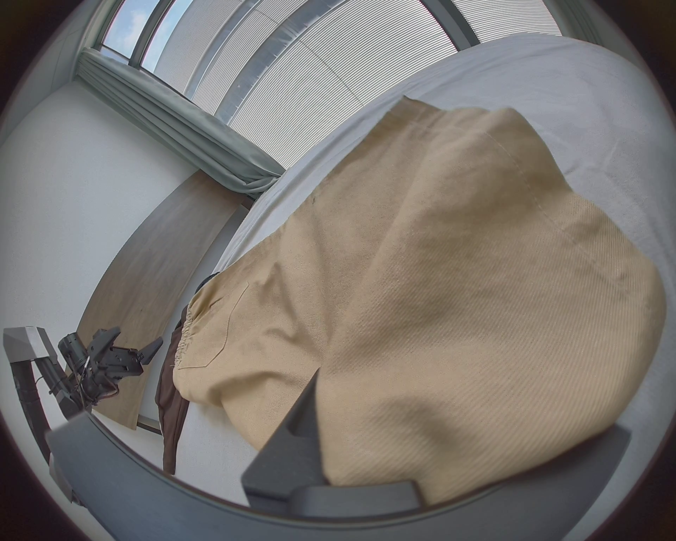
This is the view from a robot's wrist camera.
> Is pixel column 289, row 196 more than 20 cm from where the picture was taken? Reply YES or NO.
YES
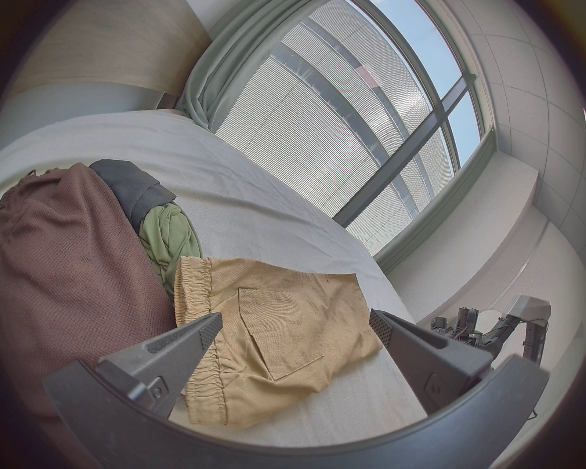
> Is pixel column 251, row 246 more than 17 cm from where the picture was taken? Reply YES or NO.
YES
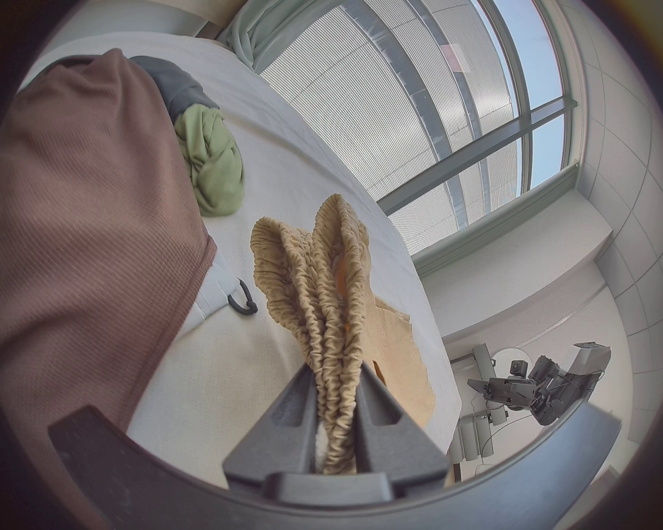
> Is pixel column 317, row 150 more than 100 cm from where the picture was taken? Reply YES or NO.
NO
